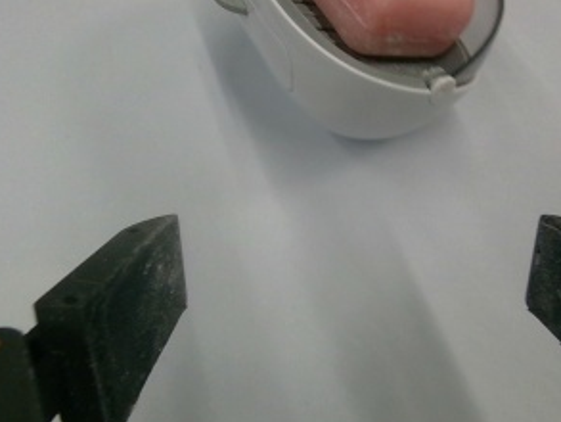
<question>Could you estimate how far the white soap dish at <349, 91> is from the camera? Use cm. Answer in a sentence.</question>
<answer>The white soap dish at <349, 91> sits 13.4 cm from the camera.</answer>
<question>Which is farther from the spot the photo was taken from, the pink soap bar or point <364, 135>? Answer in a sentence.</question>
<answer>Checking the pink soap bar against point <364, 135>, the farther from the camera turns out to be point <364, 135>.</answer>
